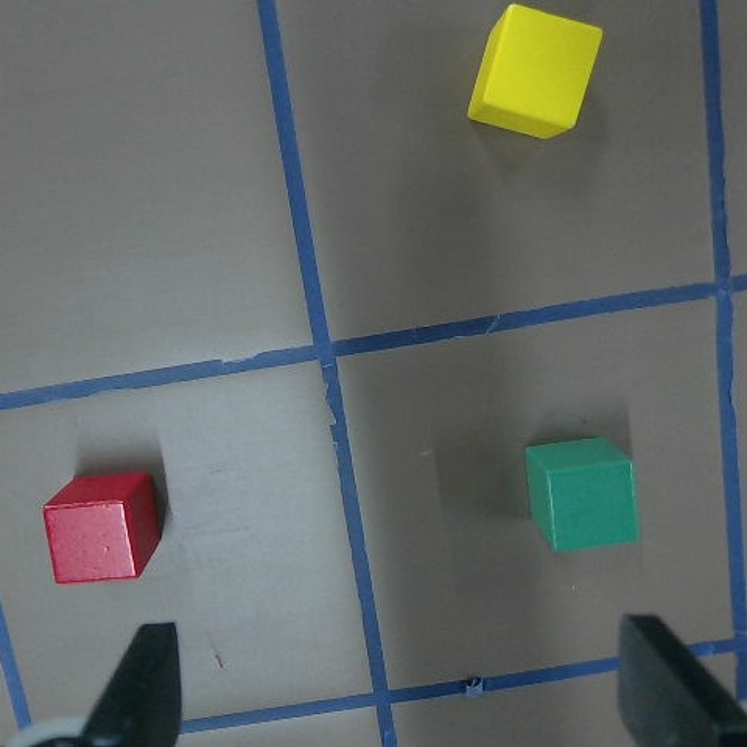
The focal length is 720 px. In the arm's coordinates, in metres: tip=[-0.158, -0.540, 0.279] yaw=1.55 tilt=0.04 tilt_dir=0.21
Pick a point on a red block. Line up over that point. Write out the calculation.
Red block: pixel (103, 522)
Where the gripper would land: (356, 401)
Gap right in the picture ≈ -0.145 m
Gap up in the picture ≈ -0.056 m
Picture right, in the arm's axes = (cos(yaw), sin(yaw)) = (cos(1.55), sin(1.55)) = (0.021, 1.000)
Picture up, in the arm's axes = (-sin(yaw), cos(yaw)) = (-1.000, 0.021)
Move = gap right × picture right + gap up × picture up = -0.145 × (0.021, 1.000) + (-0.056) × (-1.000, 0.021) = (0.053, -0.146) m
New position = tip + move = (-0.158, -0.540) + (0.053, -0.146) = (-0.105, -0.686) m
Distance to move = √(0.053² + (-0.146)²) = 0.155 m
Lined up before moving (within 0.02 m)? 0.155 ≥ 0.02, so no
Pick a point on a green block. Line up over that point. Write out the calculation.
Green block: pixel (579, 481)
Where the gripper would land: (356, 401)
Gap right in the picture ≈ 0.122 m
Gap up in the picture ≈ -0.039 m
Picture right, in the arm's axes = (cos(yaw), sin(yaw)) = (cos(1.55), sin(1.55)) = (0.021, 1.000)
Picture up, in the arm's axes = (-sin(yaw), cos(yaw)) = (-1.000, 0.021)
Move = gap right × picture right + gap up × picture up = 0.122 × (0.021, 1.000) + (-0.039) × (-1.000, 0.021) = (0.042, 0.121) m
New position = tip + move = (-0.158, -0.540) + (0.042, 0.121) = (-0.116, -0.419) m
Distance to move = √(0.042² + 0.121²) = 0.128 m
Lined up before moving (within 0.02 m)? 0.128 ≥ 0.02, so no
